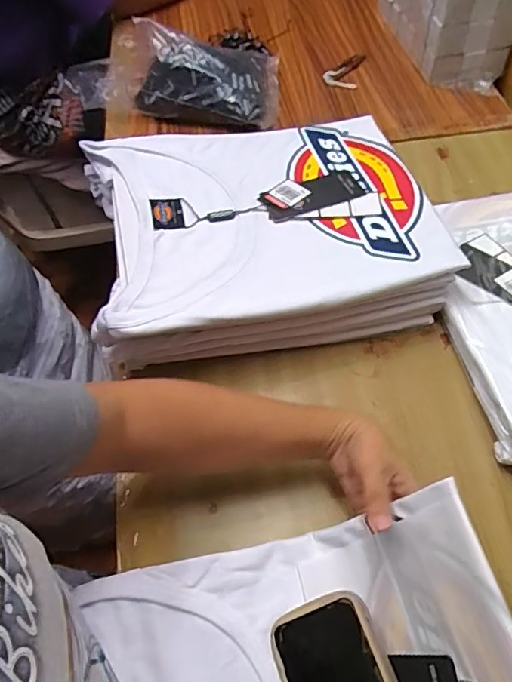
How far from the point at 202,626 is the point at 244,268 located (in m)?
0.31

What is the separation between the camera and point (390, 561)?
0.36 meters

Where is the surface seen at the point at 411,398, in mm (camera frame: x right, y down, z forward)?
(153, 57, 496)

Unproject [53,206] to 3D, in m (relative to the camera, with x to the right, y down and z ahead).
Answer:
(-0.510, -0.339, 1.271)

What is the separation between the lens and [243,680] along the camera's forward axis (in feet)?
1.20

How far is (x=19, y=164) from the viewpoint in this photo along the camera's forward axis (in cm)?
115.4

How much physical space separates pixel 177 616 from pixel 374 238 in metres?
0.39

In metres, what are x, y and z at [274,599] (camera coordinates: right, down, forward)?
(0.014, 0.202, 0.394)

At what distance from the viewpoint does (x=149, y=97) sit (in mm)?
763

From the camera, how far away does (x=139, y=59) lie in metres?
0.79

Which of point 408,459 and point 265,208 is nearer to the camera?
point 408,459

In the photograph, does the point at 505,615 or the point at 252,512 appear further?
the point at 252,512

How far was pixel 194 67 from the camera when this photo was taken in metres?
0.73

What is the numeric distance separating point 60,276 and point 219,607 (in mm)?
1323

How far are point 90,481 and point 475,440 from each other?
0.77 metres

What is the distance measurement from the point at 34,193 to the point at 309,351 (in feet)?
3.33

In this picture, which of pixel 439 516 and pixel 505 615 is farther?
pixel 439 516

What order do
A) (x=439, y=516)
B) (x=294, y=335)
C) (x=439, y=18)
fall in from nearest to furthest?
1. (x=439, y=516)
2. (x=294, y=335)
3. (x=439, y=18)

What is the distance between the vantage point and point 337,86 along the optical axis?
0.84 meters

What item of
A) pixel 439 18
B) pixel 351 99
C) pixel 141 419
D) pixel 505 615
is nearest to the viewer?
pixel 505 615

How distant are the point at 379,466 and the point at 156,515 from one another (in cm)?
20.6

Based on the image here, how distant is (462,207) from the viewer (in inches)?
24.20

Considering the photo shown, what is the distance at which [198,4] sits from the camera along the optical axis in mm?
1101
